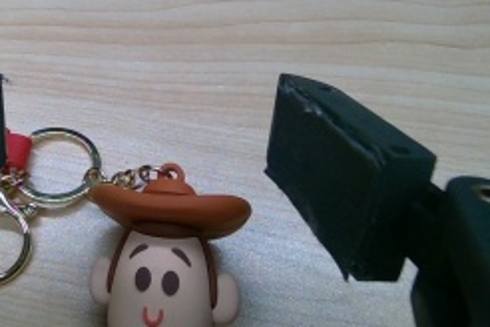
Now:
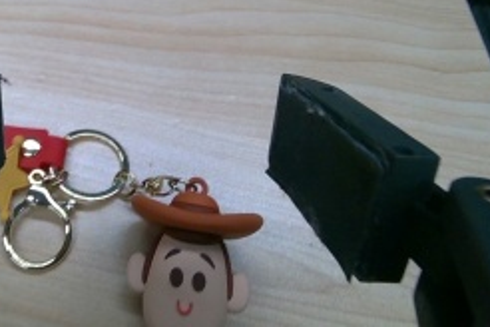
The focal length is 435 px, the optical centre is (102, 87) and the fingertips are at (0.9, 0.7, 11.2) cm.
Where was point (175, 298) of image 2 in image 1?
[141, 305]
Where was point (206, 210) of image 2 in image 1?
[179, 195]
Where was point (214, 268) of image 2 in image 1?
[189, 266]
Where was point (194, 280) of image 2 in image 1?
[164, 281]
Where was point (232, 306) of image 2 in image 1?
[216, 316]
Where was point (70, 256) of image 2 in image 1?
[29, 268]
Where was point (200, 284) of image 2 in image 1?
[171, 286]
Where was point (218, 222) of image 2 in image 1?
[191, 205]
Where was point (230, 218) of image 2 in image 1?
[206, 199]
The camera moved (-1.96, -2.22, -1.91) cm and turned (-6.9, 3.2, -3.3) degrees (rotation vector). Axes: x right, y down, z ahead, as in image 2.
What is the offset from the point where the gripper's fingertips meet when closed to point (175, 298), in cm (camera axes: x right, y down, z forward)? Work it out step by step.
Same point in image 1: (141, 305)
Lens distortion: small
Corrected for the turn = (141, 305) rotated by (6.9, -3.2, 3.3) degrees = (105, 244)
Parallax in x = 105 - 175 = -70 px
Pixels from centre = 105 - 102 = 3 px
Depth = (focal length × move right - pixels from centre × move ahead) / parallax = (435 × (-1.96) - 3 × (-1.91)) / (-70) = (-852.6 - (-5.73)) / (-70) = -846.87 / (-70) = 12.1 cm
Right of the camera = (x - centre x) × depth / focal length = (175 - 102) × 12.1 / 435 = 2.0 cm
Down from the camera = (y - centre y) × depth / focal length = (298 - 87) × 12.1 / 435 = 5.9 cm
Offset = (right, down, depth) - fingertips = (2.0, 5.9, 12.1) - (0.9, 0.7, 11.2) = (1.1, 5.2, 0.9) cm
If I closed now, would that point be between the fingertips? no
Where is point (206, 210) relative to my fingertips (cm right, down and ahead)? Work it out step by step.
Same point in image 1: (179, 195)
Lens distortion: small
Corrected for the turn = (179, 195) rotated by (6.9, -3.2, 3.3) degrees = (148, 144)
Parallax in y = 144 - 210 = -66 px
Pixels from centre = 144 - 87 = 57 px
Depth = (focal length × move down - pixels from centre × move ahead) / parallax = (435 × (-2.22) - 57 × (-1.91)) / (-66) = (-965.7 - (-108.87)) / (-66) = -856.83 / (-66) = 13.0 cm
Right of the camera = (x - centre x) × depth / focal length = (206 - 102) × 13.0 / 435 = 3.1 cm
Down from the camera = (y - centre y) × depth / focal length = (210 - 87) × 13.0 / 435 = 3.7 cm
Offset = (right, down, depth) - fingertips = (3.1, 3.7, 13.0) - (0.9, 0.7, 11.2) = (2.2, 3.0, 1.8) cm
If I closed now, would that point be between the fingertips? no
